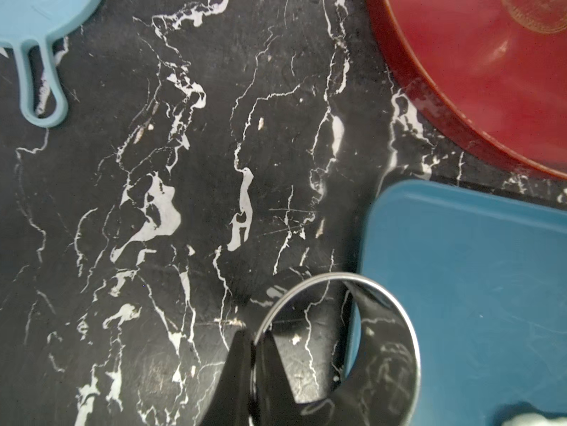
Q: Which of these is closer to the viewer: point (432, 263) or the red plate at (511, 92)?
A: Point (432, 263).
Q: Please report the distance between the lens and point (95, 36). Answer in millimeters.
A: 143 mm.
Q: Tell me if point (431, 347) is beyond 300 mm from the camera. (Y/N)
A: N.
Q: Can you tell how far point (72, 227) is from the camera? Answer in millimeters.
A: 133 mm.
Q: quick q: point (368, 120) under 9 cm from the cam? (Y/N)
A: N.
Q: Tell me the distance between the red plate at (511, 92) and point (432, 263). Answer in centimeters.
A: 13.8 cm.
